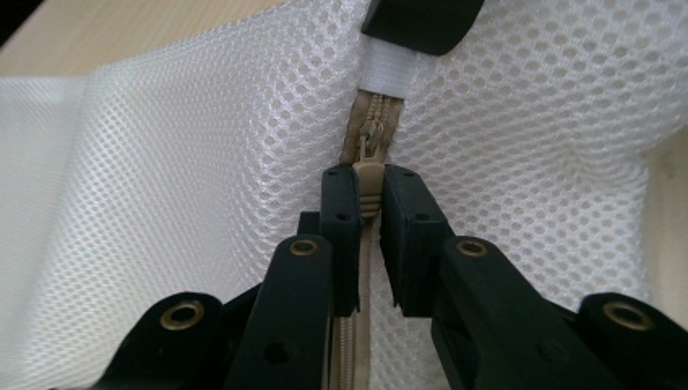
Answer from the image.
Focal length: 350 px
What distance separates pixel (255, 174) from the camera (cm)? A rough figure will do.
13cm
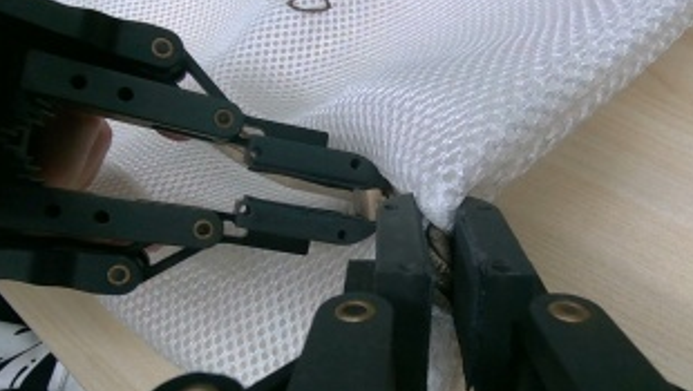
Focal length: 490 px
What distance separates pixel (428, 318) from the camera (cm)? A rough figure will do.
7cm
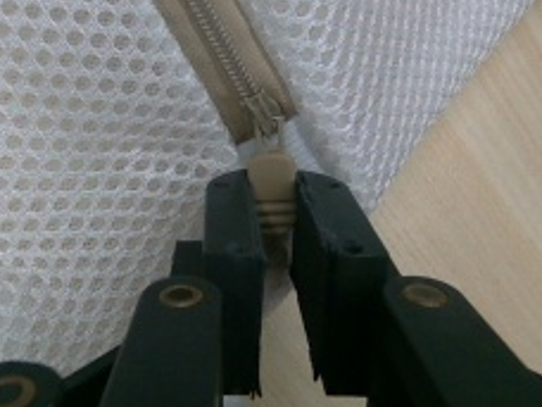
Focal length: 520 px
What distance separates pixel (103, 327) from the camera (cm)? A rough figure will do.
9cm
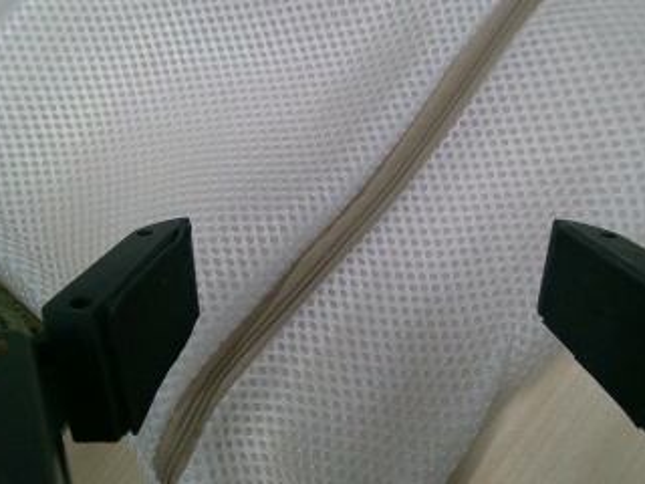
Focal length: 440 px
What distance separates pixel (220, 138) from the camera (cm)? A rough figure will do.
18cm
